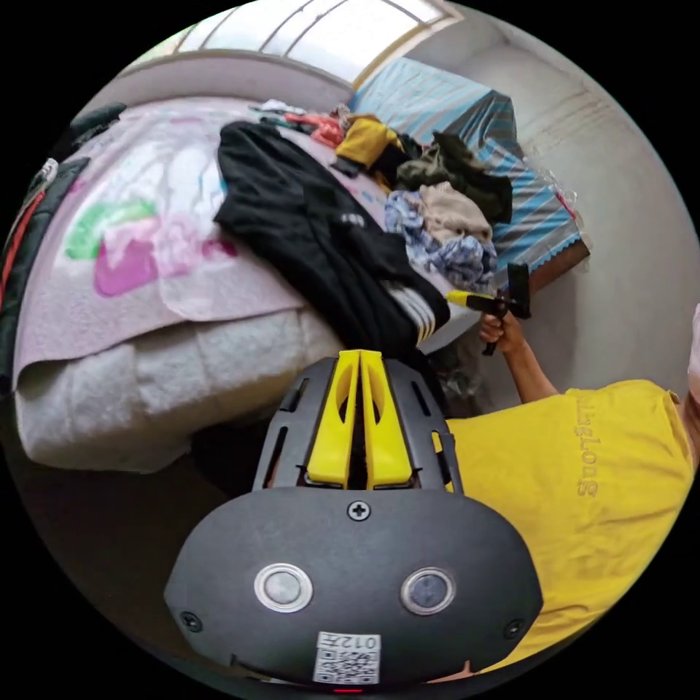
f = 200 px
From the camera, how far is point <270, 292>?
[A] 0.089 m [B] 0.185 m
=> [B] 0.185 m
From the camera, how far is point <284, 348>?
[A] 0.256 m [B] 0.178 m
=> [B] 0.178 m
From the camera, how far is point <211, 379>?
[A] 0.075 m [B] 0.042 m [C] 0.136 m [D] 0.023 m
=> [C] 0.136 m
From the camera, how far is point <439, 200>?
[A] 0.470 m [B] 0.286 m [C] 0.770 m [D] 0.175 m
=> [A] 0.470 m
